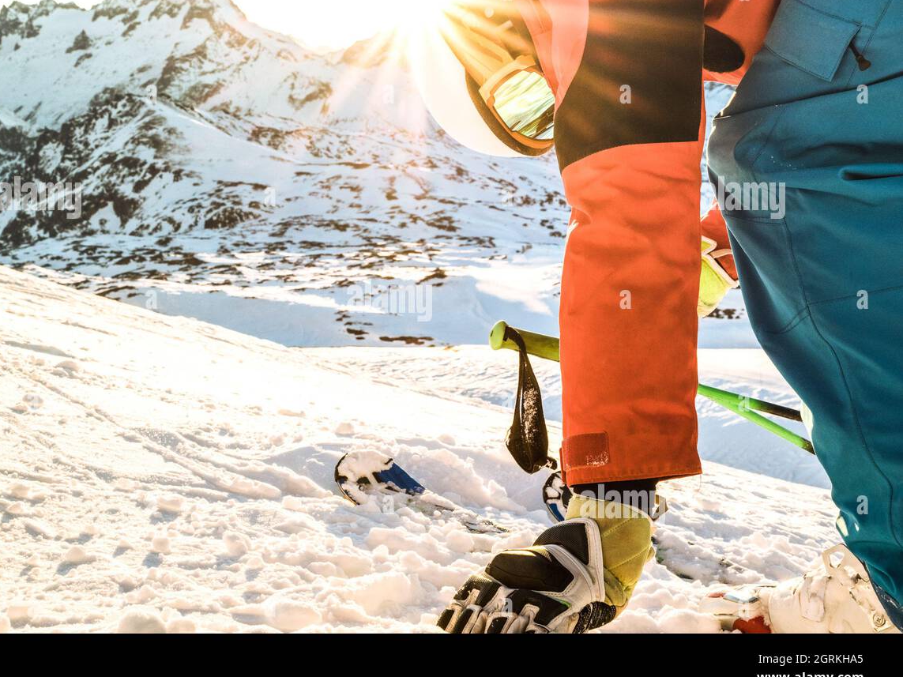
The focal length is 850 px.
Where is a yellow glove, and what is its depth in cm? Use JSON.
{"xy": [712, 278], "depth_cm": 112.4}
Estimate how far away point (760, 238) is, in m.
0.807
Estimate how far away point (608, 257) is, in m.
0.756
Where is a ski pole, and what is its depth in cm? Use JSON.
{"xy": [705, 391], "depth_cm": 111.5}
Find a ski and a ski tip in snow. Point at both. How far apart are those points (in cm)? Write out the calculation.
Ski: pixel (404, 488), depth ≈ 137.4 cm
Ski tip in snow: pixel (372, 475), depth ≈ 137.9 cm
Gap in the image plane ≈ 5.5 cm
Depth gap = 137.9 − 137.4 = 0.5 cm
Total distance = √(gap in the image plane² + depth gap²) = √(5.5² + 0.5²) = 5.5 cm
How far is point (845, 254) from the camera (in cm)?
76.1
